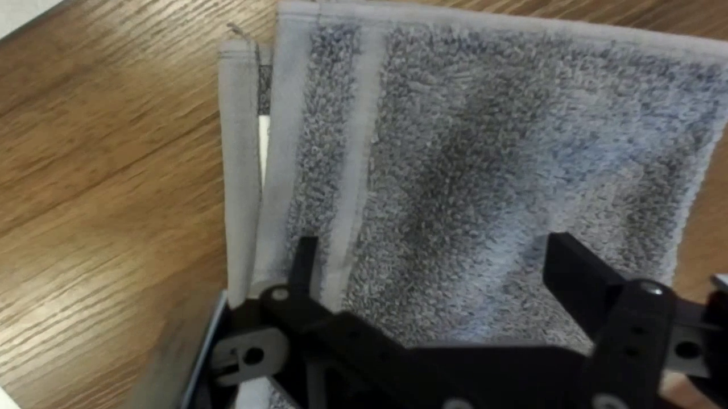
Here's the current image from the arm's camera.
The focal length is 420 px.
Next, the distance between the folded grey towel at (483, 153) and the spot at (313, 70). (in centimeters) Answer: About 6.9 cm, straight-line.
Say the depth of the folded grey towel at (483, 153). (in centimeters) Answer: 15.4 cm from the camera.
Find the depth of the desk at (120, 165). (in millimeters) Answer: 167 mm from the camera.
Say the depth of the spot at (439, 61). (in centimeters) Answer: 14.7 cm or so.
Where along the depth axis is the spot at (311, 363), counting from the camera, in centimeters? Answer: Around 9.4 cm.
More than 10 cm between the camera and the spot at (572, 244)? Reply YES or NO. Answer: YES
